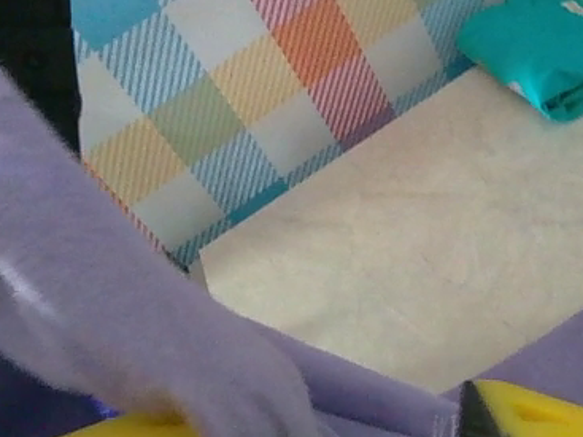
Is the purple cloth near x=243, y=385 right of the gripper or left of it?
Left
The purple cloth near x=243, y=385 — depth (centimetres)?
About 7.5 cm
